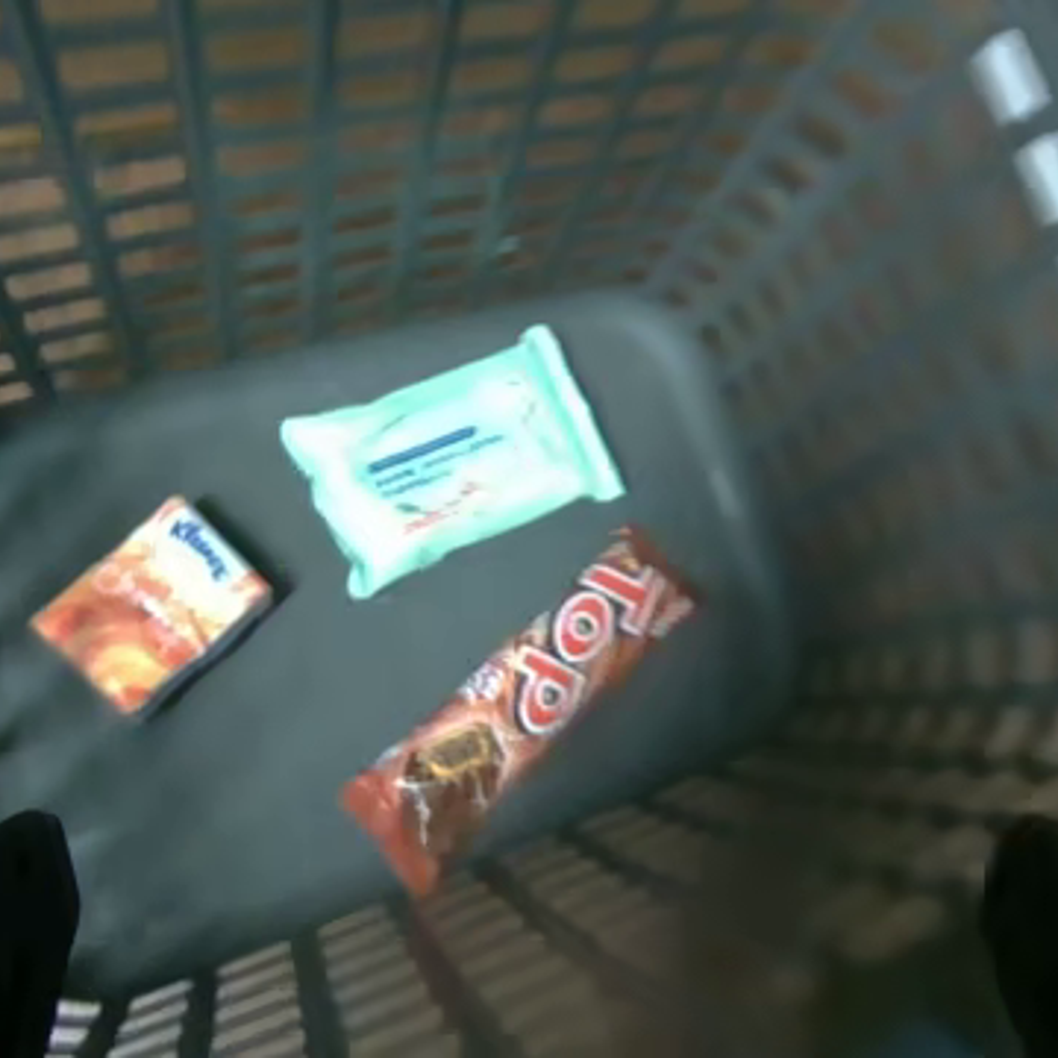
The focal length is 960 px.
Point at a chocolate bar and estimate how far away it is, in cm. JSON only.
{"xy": [521, 706], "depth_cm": 39.6}
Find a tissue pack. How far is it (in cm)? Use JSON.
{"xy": [154, 601], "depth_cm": 36.1}
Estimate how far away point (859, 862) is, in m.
0.267
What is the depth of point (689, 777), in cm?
40.5
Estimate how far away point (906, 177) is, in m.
0.332
